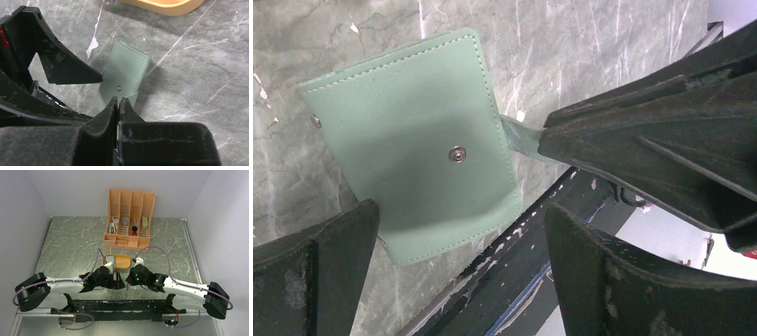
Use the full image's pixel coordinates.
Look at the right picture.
### How far does the black rail @ x=542, y=269 lie from the point of view of this shot? (in m) Return JSON.
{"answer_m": 0.278}

### How far laterally do the gripper fingers have to travel to be aligned with the card holder @ x=413, y=140? (in m) Return JSON. Count right as positive.
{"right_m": -0.021}

### The black rail @ x=542, y=269 — left of the gripper or not? Return JSON.
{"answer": false}

